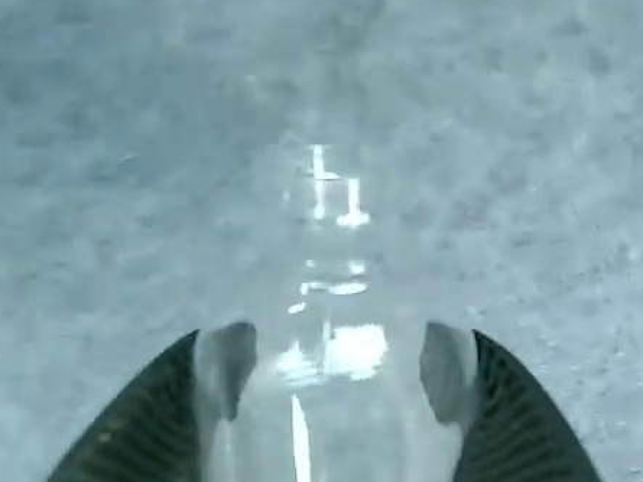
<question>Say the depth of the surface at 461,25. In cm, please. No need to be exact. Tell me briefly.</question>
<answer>Maybe 18 cm.</answer>
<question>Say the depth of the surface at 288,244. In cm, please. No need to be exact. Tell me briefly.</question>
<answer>Maybe 19 cm.</answer>
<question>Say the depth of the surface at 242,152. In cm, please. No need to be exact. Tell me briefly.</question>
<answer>Maybe 19 cm.</answer>
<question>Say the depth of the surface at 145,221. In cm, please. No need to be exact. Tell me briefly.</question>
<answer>Maybe 19 cm.</answer>
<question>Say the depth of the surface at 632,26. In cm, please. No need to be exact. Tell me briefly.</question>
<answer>Maybe 18 cm.</answer>
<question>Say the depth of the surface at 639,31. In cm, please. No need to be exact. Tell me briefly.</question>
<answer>Maybe 18 cm.</answer>
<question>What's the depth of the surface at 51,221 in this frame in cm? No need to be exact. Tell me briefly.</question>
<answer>Maybe 19 cm.</answer>
